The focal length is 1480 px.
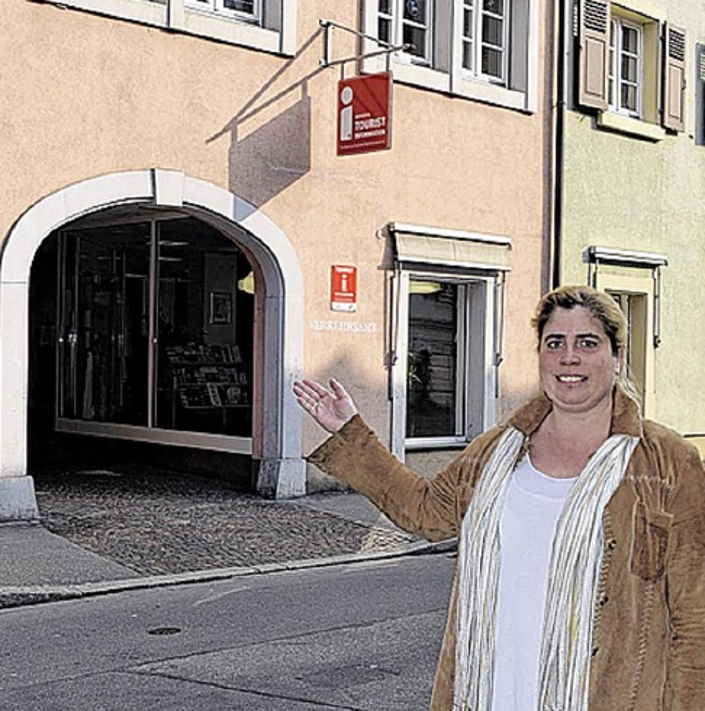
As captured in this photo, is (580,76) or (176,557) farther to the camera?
(580,76)

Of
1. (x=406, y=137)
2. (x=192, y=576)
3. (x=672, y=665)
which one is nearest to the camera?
(x=672, y=665)

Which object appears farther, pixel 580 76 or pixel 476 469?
pixel 580 76

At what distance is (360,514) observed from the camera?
551 inches

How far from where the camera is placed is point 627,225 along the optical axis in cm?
1910

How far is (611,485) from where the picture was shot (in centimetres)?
317

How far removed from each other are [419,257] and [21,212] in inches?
194

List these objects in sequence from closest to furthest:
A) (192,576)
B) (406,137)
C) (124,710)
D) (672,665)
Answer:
1. (672,665)
2. (124,710)
3. (192,576)
4. (406,137)

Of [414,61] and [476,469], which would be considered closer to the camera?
[476,469]

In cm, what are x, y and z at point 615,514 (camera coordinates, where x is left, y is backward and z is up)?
(-56, -315, -34)

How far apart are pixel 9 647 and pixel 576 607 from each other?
18.5 ft

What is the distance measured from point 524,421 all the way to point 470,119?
535 inches

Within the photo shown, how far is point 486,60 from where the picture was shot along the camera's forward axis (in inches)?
683

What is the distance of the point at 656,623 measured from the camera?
3.16 m

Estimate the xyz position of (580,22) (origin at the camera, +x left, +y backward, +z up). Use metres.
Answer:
(-2.77, -17.97, 4.04)

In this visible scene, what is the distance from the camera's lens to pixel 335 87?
49.1 feet

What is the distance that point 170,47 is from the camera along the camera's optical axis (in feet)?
44.4

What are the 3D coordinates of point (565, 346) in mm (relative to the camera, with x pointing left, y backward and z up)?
(-476, -3326, 21)

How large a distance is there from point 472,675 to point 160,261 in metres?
13.3

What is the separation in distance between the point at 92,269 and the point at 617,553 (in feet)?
47.7

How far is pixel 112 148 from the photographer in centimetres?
1313

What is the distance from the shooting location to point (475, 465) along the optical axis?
3418 millimetres

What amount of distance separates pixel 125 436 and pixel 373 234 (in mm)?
3820
